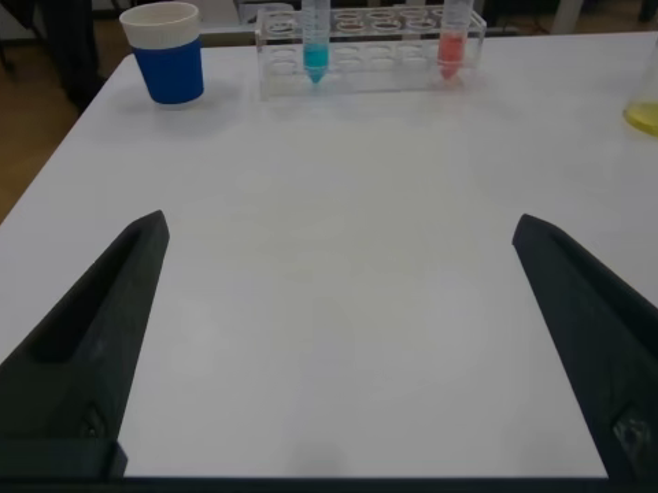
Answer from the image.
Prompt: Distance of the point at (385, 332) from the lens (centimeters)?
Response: About 26.9 cm.

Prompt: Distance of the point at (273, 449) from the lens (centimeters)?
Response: About 21.8 cm.

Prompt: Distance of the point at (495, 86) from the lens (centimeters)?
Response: About 51.4 cm.

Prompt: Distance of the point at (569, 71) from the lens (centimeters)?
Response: About 54.6 cm.

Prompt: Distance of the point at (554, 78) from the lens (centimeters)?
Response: About 53.3 cm.

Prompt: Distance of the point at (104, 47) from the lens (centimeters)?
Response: About 263.0 cm.

